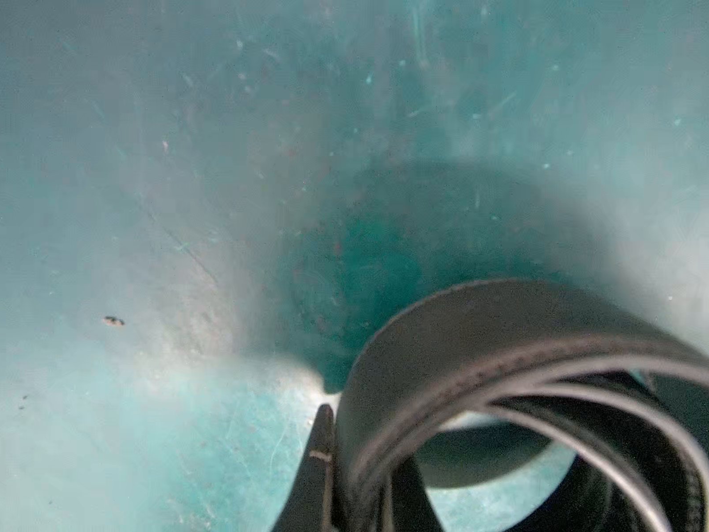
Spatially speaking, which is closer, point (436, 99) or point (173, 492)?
point (436, 99)

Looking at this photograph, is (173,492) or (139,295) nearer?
(139,295)

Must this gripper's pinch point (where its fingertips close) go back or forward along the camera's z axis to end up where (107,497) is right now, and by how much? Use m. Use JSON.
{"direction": "forward", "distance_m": 0.027}

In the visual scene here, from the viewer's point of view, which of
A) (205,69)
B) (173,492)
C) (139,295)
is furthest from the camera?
(173,492)

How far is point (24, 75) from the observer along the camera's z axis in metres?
0.068

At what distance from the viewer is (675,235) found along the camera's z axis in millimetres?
79

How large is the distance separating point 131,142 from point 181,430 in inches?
3.68

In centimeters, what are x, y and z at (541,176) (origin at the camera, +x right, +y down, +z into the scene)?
(4.6, -2.1, 7.5)

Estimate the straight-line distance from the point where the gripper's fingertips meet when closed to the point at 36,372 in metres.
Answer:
0.109

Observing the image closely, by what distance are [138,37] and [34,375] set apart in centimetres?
11.2

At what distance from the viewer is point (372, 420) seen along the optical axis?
2.74 inches

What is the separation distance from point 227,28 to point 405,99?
43 millimetres

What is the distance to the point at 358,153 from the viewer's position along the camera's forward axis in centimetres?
7.4

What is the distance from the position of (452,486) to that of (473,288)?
7.9 centimetres

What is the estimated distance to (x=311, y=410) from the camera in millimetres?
103

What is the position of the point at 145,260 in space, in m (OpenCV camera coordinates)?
(-0.061, -0.002, 0.085)

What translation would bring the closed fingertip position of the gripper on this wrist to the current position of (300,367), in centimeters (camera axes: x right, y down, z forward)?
(-1.4, -1.8, 0.1)

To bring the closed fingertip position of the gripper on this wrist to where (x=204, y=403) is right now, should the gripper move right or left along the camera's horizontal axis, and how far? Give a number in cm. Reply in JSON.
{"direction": "left", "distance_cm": 4.9}

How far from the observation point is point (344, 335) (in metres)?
0.092

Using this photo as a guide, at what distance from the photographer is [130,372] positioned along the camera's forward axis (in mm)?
99

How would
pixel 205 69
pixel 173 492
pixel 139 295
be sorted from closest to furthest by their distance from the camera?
pixel 205 69
pixel 139 295
pixel 173 492

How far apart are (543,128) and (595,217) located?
0.085ft

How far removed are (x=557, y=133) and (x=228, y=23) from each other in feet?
0.259

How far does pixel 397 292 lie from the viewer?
0.087m

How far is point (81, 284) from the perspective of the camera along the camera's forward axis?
8.8cm

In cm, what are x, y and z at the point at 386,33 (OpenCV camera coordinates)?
(0.7, -4.8, 6.5)
